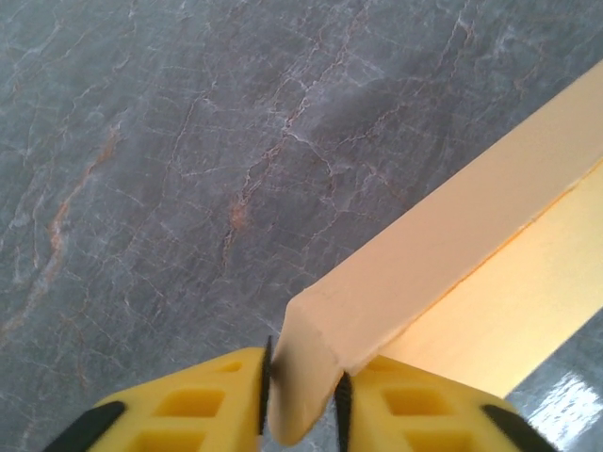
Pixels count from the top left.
what is distance between the paper box at (443,254) and point (178,366)
Roughly is fine.
17cm
what is distance between point (537,420) and point (468,201)
Roughly is fine.
16cm
what is distance between point (65,129) and point (317,252)
Roughly is fine.
19cm
what is distance between point (237,140) and point (186,83)
Roughly is fine.
6cm
Distance of the paper box at (443,254) from the lens? Roughly is fine.
8cm
Distance of point (186,83) from the lens? Roughly is fine.
25cm
